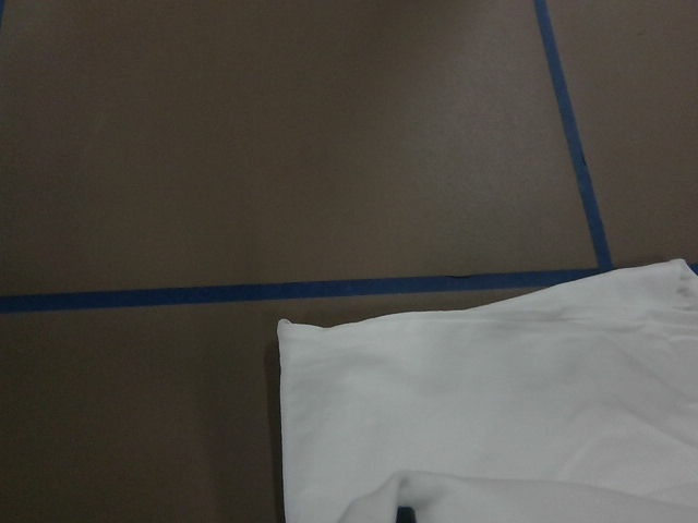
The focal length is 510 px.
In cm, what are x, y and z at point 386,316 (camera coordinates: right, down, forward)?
(2.2, 3.1, 30.0)

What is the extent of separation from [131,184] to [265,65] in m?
0.122

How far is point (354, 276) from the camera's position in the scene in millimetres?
311

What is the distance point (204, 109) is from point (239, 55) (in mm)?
49

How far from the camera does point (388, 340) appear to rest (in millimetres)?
295

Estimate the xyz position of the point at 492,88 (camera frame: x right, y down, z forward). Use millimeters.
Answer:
(101, -124, 359)

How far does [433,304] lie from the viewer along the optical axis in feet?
1.004

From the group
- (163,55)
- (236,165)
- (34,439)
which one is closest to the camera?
(34,439)

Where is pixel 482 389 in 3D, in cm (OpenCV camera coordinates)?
(7.6, 7.2, 29.1)

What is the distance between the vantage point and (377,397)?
285 mm

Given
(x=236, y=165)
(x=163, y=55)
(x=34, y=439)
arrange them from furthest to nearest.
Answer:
1. (x=163, y=55)
2. (x=236, y=165)
3. (x=34, y=439)

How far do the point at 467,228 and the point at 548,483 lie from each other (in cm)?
15.3

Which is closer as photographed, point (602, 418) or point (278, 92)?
point (602, 418)

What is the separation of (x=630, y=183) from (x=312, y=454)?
27.2 centimetres

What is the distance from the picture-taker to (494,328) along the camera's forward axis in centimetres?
30.2

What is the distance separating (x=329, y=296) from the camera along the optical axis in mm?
306

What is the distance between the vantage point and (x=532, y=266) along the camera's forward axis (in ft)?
1.045

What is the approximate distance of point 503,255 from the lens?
12.59 inches

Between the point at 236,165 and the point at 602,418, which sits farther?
the point at 236,165

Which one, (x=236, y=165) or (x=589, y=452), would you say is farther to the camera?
(x=236, y=165)

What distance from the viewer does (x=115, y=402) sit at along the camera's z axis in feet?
0.921

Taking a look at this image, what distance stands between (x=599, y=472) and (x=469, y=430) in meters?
0.076

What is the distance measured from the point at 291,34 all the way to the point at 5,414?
299 millimetres
